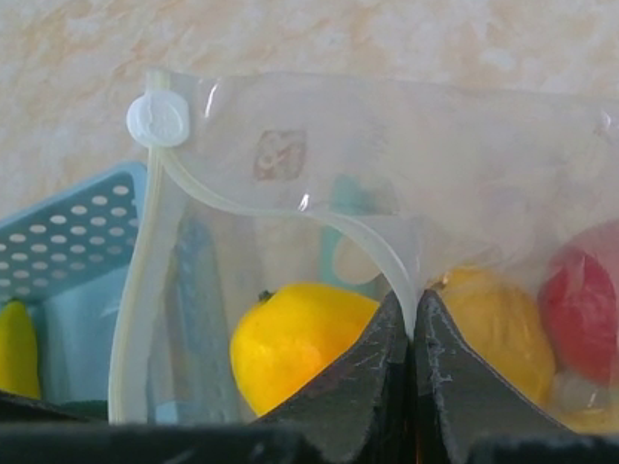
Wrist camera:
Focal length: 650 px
Of pixel column 528, row 308 and pixel column 75, row 339, the lower depth value goes to pixel column 528, row 308.
Looking through the camera, pixel column 387, row 397 is about 9 cm away.
The distance from the camera to pixel column 543, row 235 is 32 cm.
In this photo, of pixel column 112, row 103 and pixel column 365, row 54, the one closer to the camera is pixel column 365, row 54.
Pixel column 217, row 43 has a depth from the camera of 52 cm.
The Euclidean distance from pixel column 528, row 308 to pixel column 365, row 54 measures 25 cm.
The distance of pixel column 217, row 43 from pixel column 387, row 397 is about 47 cm.
